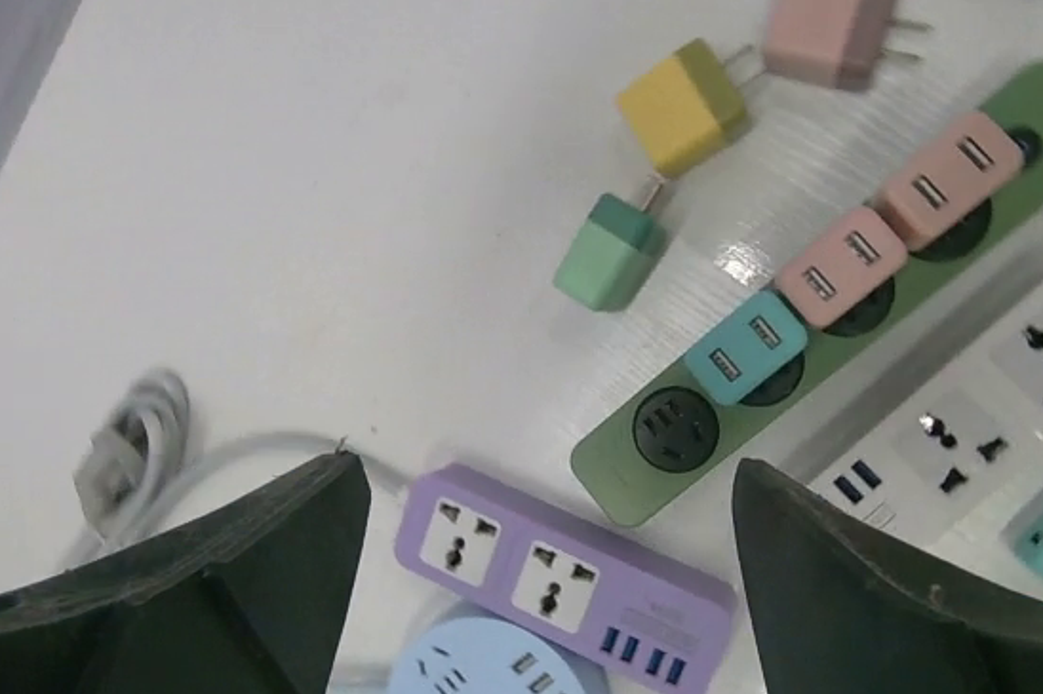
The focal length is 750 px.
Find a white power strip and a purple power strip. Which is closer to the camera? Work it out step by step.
White power strip: pixel (1007, 405), depth ≈ 28.3 cm
Purple power strip: pixel (575, 582), depth ≈ 33.2 cm
Compare the depths: 28.3 < 33.2
Closer: white power strip
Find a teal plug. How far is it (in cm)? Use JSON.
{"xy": [610, 259], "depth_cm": 30.9}
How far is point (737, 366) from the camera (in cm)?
26.3
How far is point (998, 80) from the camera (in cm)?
30.3
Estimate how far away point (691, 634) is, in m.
0.321
